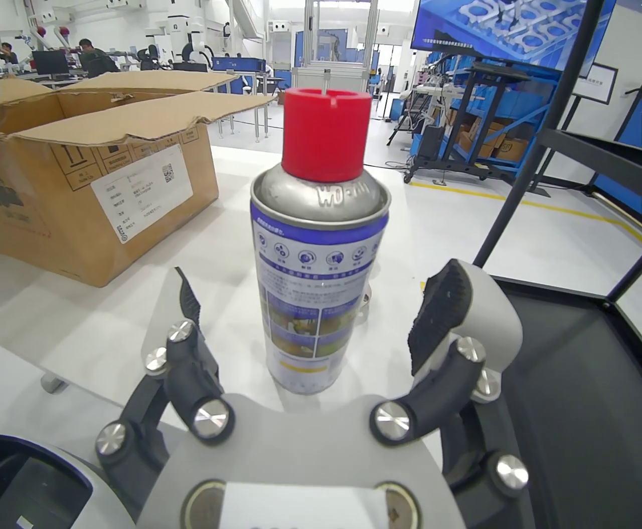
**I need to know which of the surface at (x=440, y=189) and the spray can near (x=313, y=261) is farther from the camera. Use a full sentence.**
Out of the surface at (x=440, y=189) and the spray can near (x=313, y=261), the one further from the camera is the surface at (x=440, y=189).

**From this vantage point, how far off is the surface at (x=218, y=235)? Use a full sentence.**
The distance between the camera and the surface at (x=218, y=235) comes out to 33.9 cm.

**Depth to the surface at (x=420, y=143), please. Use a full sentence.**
The surface at (x=420, y=143) appears at a camera distance of 237.2 cm.

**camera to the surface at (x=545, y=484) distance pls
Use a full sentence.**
The depth of the surface at (x=545, y=484) is 27.4 cm.

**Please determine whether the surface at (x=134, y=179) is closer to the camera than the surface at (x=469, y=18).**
yes

